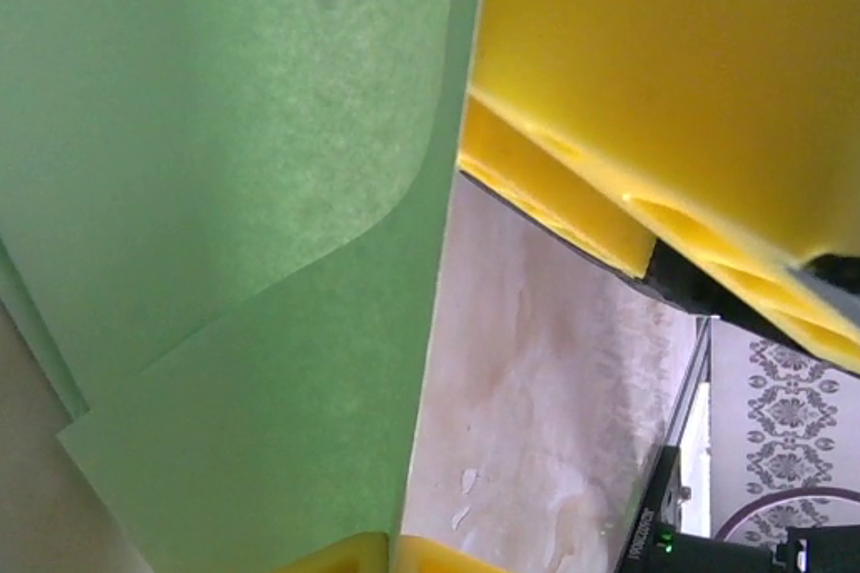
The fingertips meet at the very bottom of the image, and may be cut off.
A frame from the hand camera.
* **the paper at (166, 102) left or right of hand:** Left.
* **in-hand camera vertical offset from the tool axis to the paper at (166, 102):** 0.062 metres up.
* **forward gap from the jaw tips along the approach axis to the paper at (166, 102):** 0.012 metres.
